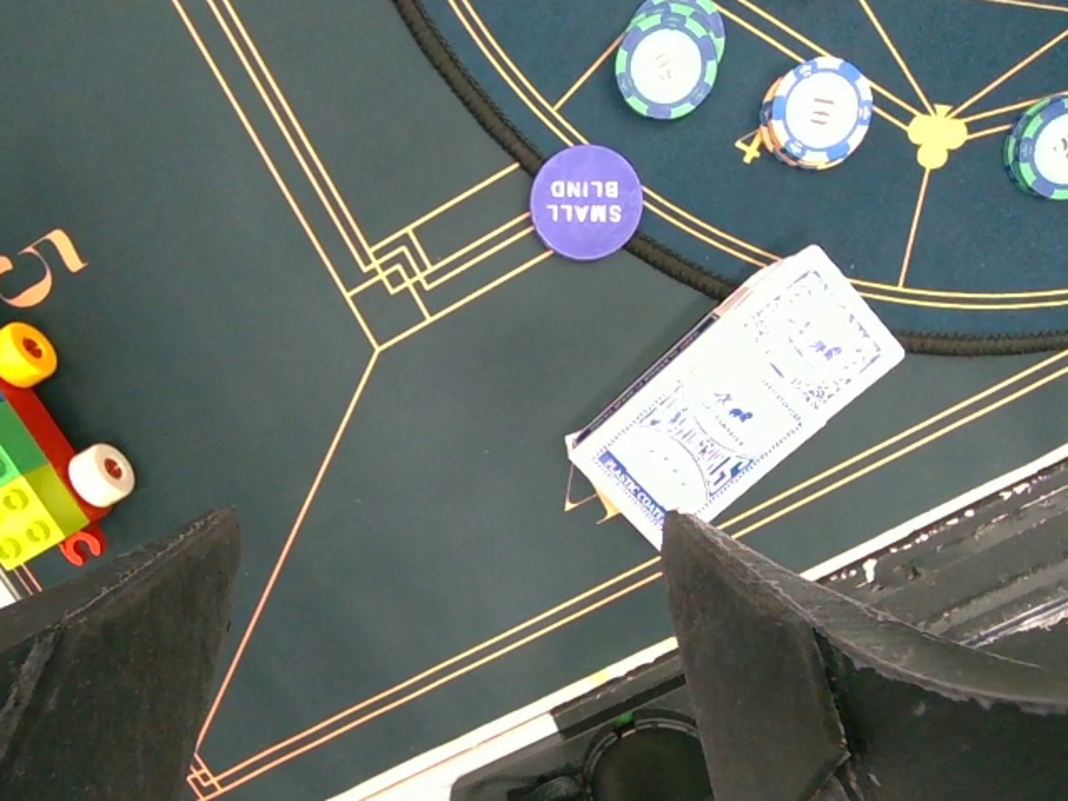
Question: Tell me the width of the purple small blind disc seen at (588,202) in the real world. Answer in a sentence.
Answer: The estimated width of the purple small blind disc seen at (588,202) is 4.8 cm.

Question: is the blue-and-white cards seen at (738,401) thinner than 10 cm across
Write 1 for yes and 0 for no.
Answer: 1

Question: How long is the blue-and-white cards seen at (738,401) please? Answer in a sentence.
Answer: At its longest, the blue-and-white cards seen at (738,401) measures roughly 13.7 cm.

